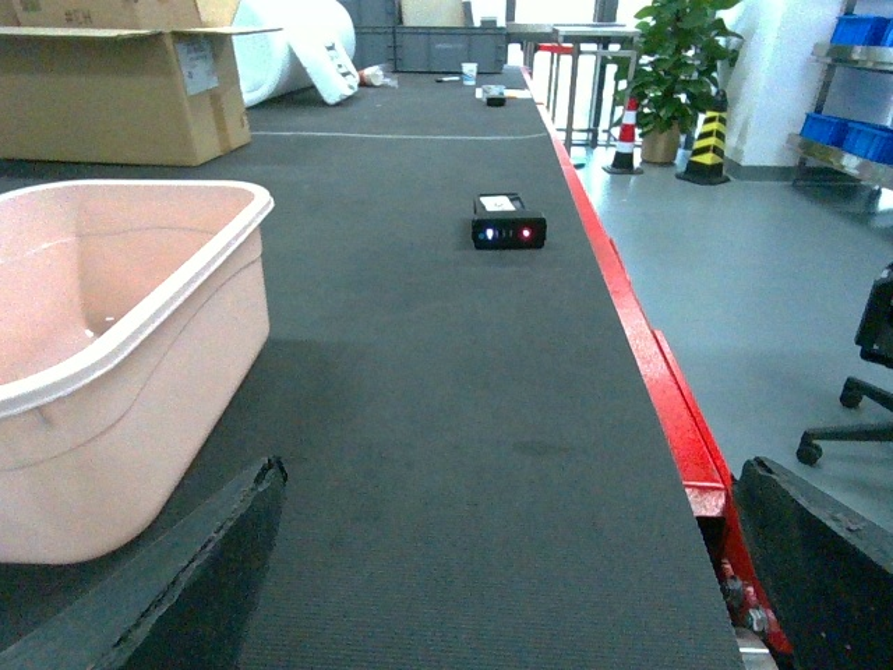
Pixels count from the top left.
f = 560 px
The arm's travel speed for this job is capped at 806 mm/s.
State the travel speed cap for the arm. The arm's travel speed is capped at 806 mm/s.
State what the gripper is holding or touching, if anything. The gripper isn't visibly holding anything.
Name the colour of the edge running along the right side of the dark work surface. Red
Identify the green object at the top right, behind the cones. A leafy potted plant
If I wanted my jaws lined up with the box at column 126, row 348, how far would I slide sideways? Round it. left by 18 cm
